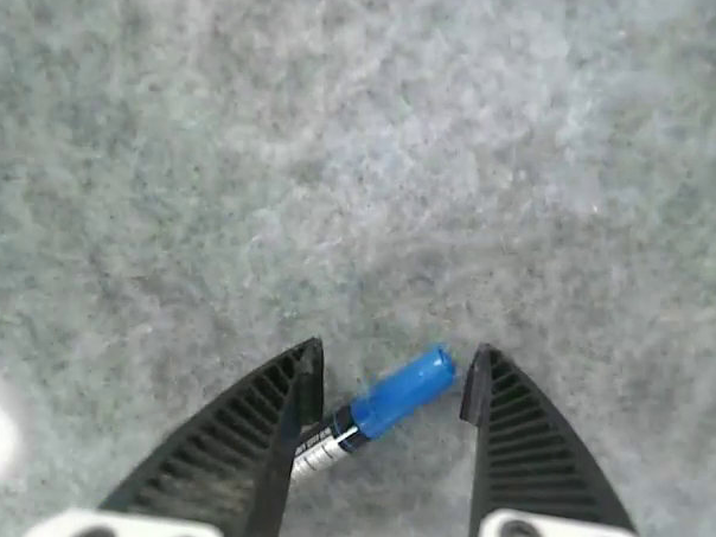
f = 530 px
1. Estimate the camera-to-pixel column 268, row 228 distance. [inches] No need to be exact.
Roughly 5in.
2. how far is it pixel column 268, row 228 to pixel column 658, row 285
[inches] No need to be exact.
roughly 4in
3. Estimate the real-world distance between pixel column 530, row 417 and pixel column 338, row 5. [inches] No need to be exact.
They're about 4in apart.
